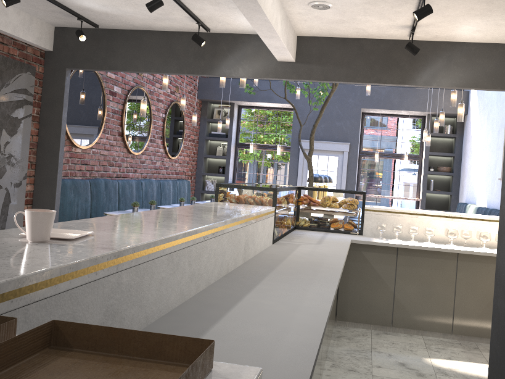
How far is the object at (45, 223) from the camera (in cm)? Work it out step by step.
Opposite edges: (21, 232), (93, 232)
Real span ≈ 23.3 cm
Apparent span = 93 - 21 = 72 px
Focal length ≈ 550 px
Depth = focal length * real span / apparent span = 550 * 23.3 / 72 = 178.0 cm
